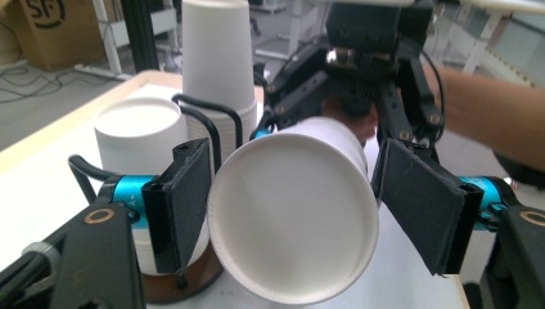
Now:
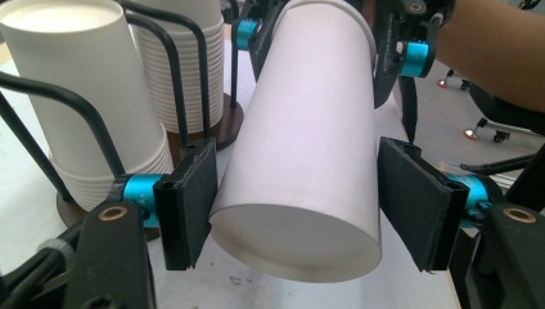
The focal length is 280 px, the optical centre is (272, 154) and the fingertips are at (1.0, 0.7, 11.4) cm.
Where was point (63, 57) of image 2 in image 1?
[135, 153]
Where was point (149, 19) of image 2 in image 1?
[198, 111]
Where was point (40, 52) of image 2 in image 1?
[119, 150]
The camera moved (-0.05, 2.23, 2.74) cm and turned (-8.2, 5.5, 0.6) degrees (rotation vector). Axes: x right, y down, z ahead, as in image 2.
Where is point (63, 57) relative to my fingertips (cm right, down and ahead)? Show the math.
Match in image 1: (135, 153)
Lens distortion: small
With the camera's turn undone = (135, 153) rotated by (8.2, -5.5, -0.6) degrees = (98, 113)
Shift in y = 113 - 57 = 56 px
Pixels from centre = 113 - 154 = -41 px
Depth = (focal length * move down - pixels from centre * move ahead) / shift = (280 * 2.23 - (-41) * 2.74) / 56 = (624.4 - (-112.34)) / 56 = 736.74 / 56 = 13.2 cm
Right of the camera = (x - centre x) * depth / focal length = (63 - 272) * 13.2 / 280 = -9.9 cm
Down from the camera = (y - centre y) * depth / focal length = (57 - 154) * 13.2 / 280 = -4.6 cm
Offset = (right, down, depth) - fingertips = (-9.9, -4.6, 13.2) - (1.0, 0.7, 11.4) = (-10.9, -5.3, 1.8) cm
Between the fingers? no
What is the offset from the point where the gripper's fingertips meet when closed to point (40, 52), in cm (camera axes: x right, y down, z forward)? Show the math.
Match in image 1: (119, 150)
Lens distortion: small
With the camera's turn undone = (119, 150) rotated by (8.2, -5.5, -0.6) degrees = (80, 110)
Shift in y = 110 - 52 = 58 px
Pixels from centre = 110 - 154 = -44 px
Depth = (focal length * move down - pixels from centre * move ahead) / shift = (280 * 2.23 - (-44) * 2.74) / 58 = (624.4 - (-120.56)) / 58 = 744.96 / 58 = 12.8 cm
Right of the camera = (x - centre x) * depth / focal length = (40 - 272) * 12.8 / 280 = -10.6 cm
Down from the camera = (y - centre y) * depth / focal length = (52 - 154) * 12.8 / 280 = -4.7 cm
Offset = (right, down, depth) - fingertips = (-10.6, -4.7, 12.8) - (1.0, 0.7, 11.4) = (-11.6, -5.4, 1.4) cm
Between the fingers? no
